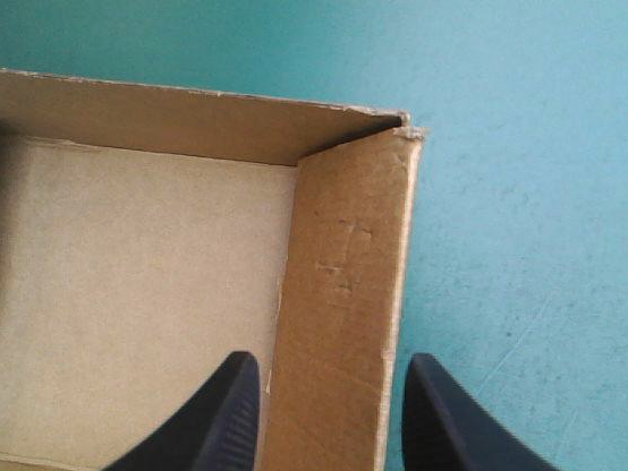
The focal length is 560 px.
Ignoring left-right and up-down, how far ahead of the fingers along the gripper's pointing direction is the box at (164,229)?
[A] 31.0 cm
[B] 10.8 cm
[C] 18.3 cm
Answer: [C]
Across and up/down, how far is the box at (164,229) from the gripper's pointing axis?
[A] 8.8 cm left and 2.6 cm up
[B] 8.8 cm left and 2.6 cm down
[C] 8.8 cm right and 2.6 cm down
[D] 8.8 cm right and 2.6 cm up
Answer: [B]
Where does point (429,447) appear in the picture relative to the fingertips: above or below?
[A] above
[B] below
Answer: [B]
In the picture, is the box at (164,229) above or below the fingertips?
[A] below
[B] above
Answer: [B]
